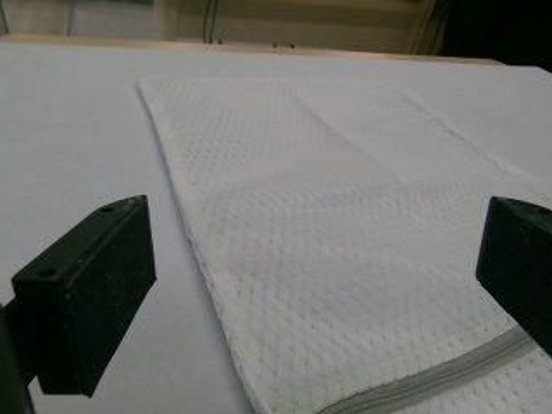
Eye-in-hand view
As the crow flies, the surface at x=395, y=92 to the surface at x=278, y=123 is 18.2 centimeters.
Comparing how far the surface at x=125, y=149 and the surface at x=395, y=92 are from the camera, the nearer is the surface at x=125, y=149.
From the viewpoint of this photo, the surface at x=237, y=333 is 17.1 centimeters away.
The camera's distance to the surface at x=7, y=92 comes out to 30.5 centimeters.
The surface at x=349, y=156 lies at a distance from the surface at x=7, y=92 of about 28.5 centimeters.
By my estimate, the surface at x=90, y=130 is 28.2 centimeters from the camera.
From the surface at x=237, y=333 to the surface at x=90, y=130 it is 20.2 centimeters.
